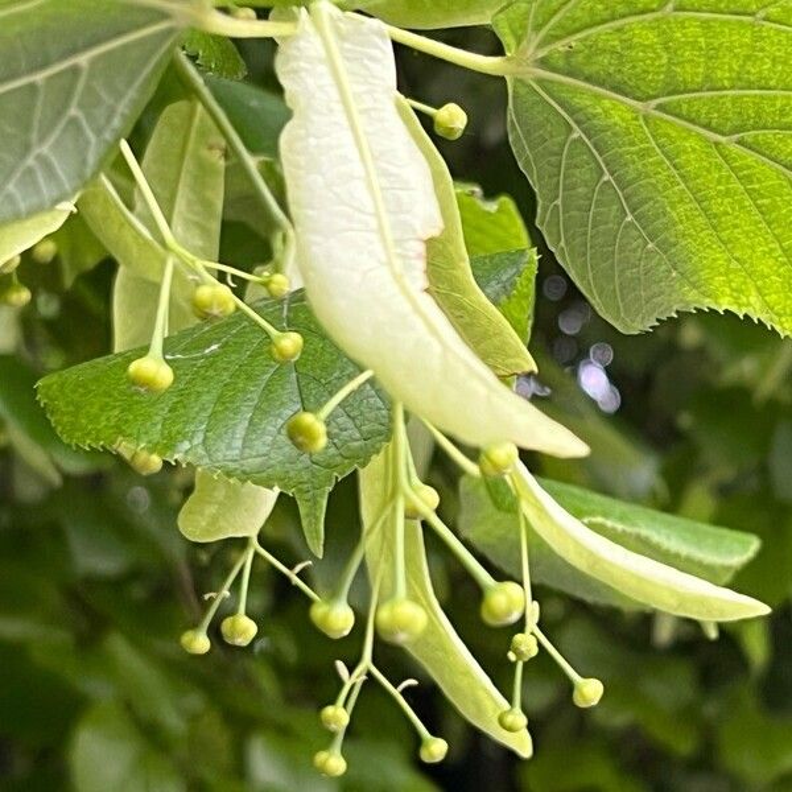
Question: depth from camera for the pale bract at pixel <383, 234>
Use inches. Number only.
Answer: 10.5

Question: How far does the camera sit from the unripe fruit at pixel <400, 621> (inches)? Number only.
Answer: 11.1

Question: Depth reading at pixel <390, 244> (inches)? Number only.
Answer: 10.5

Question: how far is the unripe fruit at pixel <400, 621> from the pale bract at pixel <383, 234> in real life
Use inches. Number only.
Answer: 2.2

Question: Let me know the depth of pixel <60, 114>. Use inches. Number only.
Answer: 11.6

